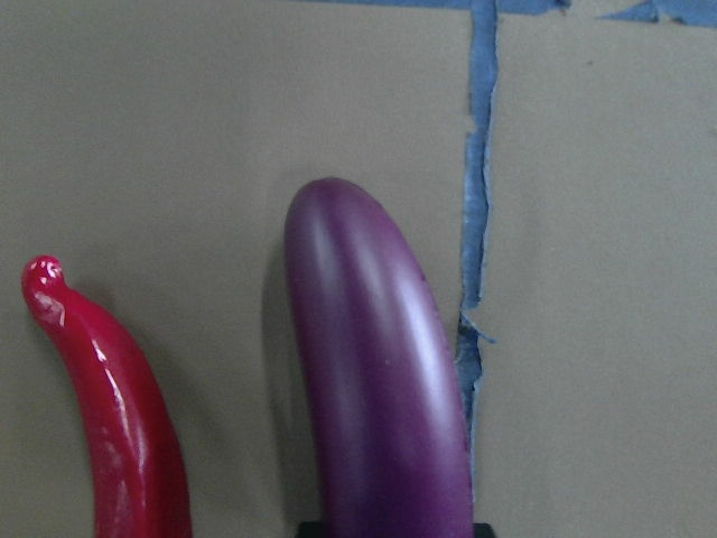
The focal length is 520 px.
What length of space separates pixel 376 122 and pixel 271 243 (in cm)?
5.3

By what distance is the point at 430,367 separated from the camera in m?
0.121

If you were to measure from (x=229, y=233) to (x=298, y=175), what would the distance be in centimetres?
3.0

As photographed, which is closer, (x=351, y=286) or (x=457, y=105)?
(x=351, y=286)

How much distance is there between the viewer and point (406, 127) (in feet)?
0.571

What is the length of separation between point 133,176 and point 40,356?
6.6 centimetres

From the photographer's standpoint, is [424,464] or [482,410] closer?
[424,464]

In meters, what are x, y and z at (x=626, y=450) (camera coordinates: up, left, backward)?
(-0.058, -0.087, -0.169)

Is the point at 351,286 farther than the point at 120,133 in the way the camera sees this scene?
No

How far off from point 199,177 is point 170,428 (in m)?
0.080

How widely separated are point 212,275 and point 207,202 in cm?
2.4

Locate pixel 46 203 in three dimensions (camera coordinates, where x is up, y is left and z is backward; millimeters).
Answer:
(23, 103, -171)

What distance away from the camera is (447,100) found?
17.5 centimetres

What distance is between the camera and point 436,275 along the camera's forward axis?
171 mm

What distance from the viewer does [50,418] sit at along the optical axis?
167 mm

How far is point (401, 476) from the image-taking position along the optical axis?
0.377 ft

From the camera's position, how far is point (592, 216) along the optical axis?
0.173 metres

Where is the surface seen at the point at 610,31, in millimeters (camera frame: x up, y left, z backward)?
(82, -86, -177)

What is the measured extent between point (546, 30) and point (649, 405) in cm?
12.9

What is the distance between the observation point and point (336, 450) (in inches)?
4.88

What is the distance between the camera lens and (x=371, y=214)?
0.140 meters
